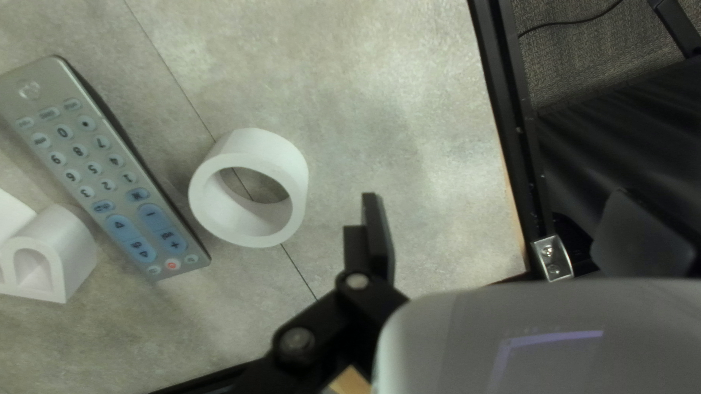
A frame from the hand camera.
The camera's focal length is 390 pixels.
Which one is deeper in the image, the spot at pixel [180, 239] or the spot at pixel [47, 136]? the spot at pixel [180, 239]
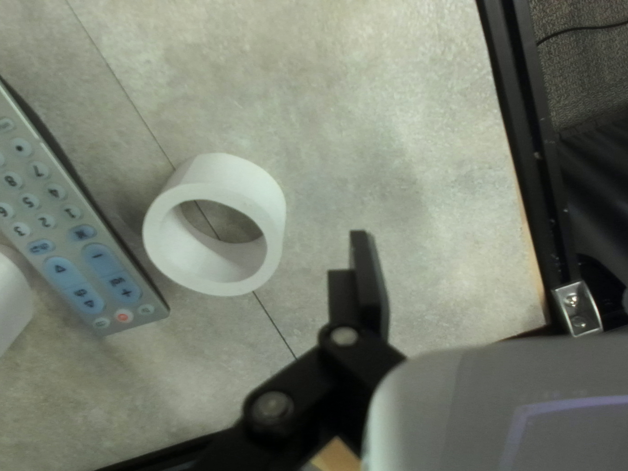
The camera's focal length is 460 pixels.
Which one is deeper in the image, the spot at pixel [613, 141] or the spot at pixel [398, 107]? the spot at pixel [613, 141]
